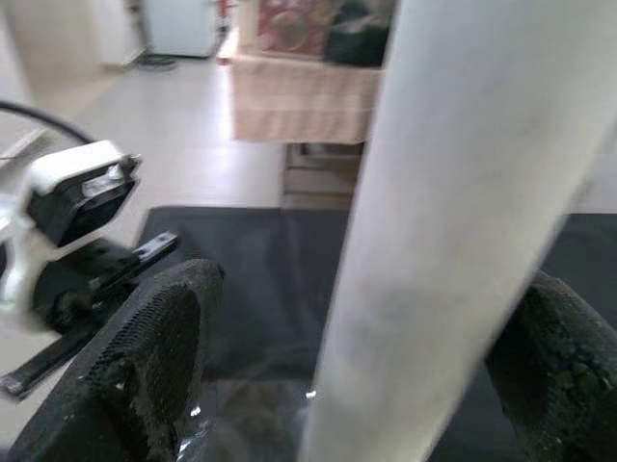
Judging from the image, how far is point x=147, y=336 from point x=177, y=357, in inches?

0.3 in.

How far into the scene is point x=496, y=271, counting from the camera?
Options: 2.5 in | 3.5 in | 1.8 in

2.5 in

i need the depth for point x=534, y=212
Options: 2.3 in | 3.7 in

2.3 in

What depth would a depth sensor at the camera report for point x=404, y=278?
Options: 1.4 in | 0.4 in | 2.6 in | 0.7 in

2.6 in

